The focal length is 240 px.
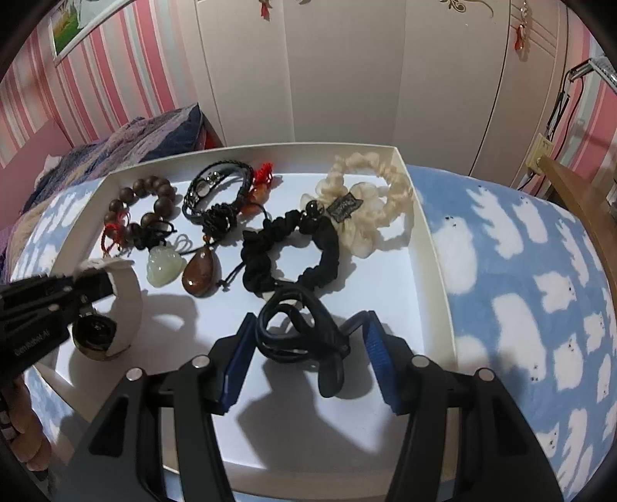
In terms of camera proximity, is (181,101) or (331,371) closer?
(331,371)

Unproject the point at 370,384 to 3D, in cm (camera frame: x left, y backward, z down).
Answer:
(-3.5, -11.6, 7.3)

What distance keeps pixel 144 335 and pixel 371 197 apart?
0.635 ft

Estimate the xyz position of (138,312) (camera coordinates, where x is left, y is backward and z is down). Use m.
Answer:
(0.099, -0.109, 0.034)

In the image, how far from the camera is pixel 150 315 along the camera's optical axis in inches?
5.58

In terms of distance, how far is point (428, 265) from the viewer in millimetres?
130

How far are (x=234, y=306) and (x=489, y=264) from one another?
0.636 feet

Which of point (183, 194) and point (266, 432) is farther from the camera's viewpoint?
point (183, 194)

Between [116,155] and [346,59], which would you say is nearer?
[346,59]

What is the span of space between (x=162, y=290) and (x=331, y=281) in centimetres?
12.4

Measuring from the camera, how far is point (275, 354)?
10.5 centimetres

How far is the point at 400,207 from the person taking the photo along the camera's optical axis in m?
0.144

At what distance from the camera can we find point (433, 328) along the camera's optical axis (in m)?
0.116

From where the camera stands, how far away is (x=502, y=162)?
76.3cm

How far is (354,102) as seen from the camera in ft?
2.417

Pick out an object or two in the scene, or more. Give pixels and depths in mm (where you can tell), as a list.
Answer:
- tray [428,247]: 131 mm
- black looped cord [301,328]

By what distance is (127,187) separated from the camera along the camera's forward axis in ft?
0.675

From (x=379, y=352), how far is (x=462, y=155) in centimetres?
106.7
